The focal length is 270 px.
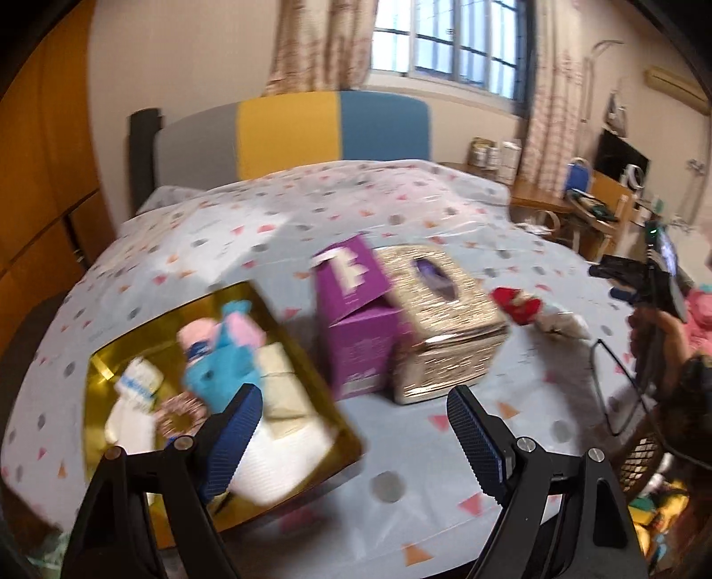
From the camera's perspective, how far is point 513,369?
1.060 ft

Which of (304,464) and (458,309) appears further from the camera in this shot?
(458,309)

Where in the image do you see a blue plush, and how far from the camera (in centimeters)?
[223,370], 20.5 centimeters

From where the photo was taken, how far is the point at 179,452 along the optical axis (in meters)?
0.063

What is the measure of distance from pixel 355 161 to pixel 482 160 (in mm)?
844

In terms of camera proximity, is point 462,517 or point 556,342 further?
point 556,342

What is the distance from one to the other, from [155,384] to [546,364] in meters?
0.529

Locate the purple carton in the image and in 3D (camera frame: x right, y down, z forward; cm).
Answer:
(352, 312), at (-0.1, 0.1, 22.1)

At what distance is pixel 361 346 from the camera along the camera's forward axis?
0.239 metres

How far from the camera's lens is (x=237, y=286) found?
1.170 ft

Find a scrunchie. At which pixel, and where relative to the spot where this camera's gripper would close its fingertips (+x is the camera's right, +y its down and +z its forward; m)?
(183,412), offset (-0.173, 0.068, 0.094)

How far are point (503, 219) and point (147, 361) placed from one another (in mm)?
963

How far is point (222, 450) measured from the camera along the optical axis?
72 mm

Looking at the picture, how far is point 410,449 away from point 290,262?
380 mm

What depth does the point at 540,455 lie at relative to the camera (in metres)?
0.060

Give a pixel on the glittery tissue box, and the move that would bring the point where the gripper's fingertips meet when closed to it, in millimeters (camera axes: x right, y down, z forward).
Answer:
(445, 321), offset (85, -25, 112)

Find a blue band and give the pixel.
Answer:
(136, 385)

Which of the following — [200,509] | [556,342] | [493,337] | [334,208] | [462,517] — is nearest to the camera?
[200,509]

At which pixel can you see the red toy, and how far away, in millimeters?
[516,305], 396 millimeters

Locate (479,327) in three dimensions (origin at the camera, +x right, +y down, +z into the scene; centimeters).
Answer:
(12.0, 1.6, 24.1)

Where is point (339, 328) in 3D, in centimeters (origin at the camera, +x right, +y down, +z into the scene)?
(-1.1, 1.4, 21.6)

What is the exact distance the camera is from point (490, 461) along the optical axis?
0.224ft

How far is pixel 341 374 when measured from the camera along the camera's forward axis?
10.16 inches
